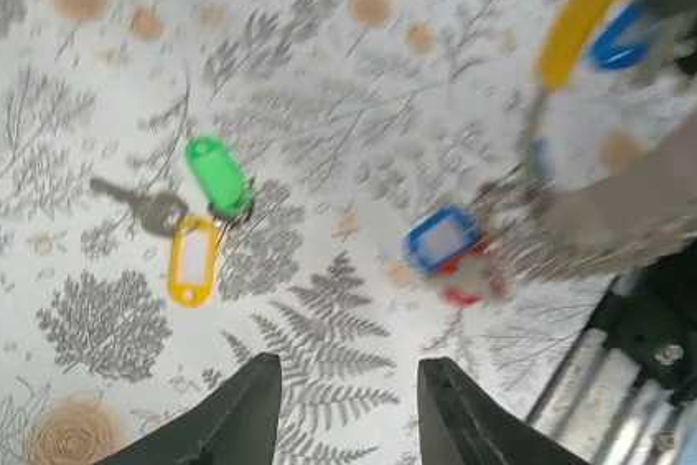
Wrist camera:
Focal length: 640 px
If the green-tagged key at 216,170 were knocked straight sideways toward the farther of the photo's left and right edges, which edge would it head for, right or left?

right

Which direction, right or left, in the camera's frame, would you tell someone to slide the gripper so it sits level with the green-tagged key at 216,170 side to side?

left

